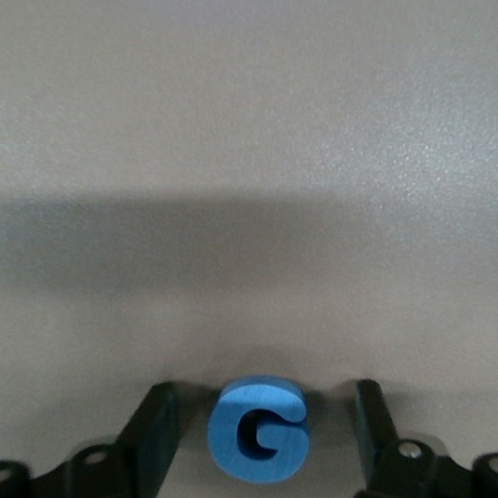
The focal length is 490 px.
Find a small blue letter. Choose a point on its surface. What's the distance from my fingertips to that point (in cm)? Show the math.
Where the fingertips would meet: pixel (266, 403), depth: about 16.4 cm
Small blue letter: pixel (258, 437), depth: about 14.7 cm
Ahead = object depth - fingertip depth = 14.7 - 16.4 = -1.7 cm
Right of the fingertips: about -0.1 cm
Down from the fingertips: about 0.4 cm
Total distance = sqrt(ahead^2 + right^2 + down^2) = sqrt((-1.7)^2 + (-0.1)^2 + 0.4^2) = 1.7 cm
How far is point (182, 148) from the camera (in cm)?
14.6
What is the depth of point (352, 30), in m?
0.144
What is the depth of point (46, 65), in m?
0.144
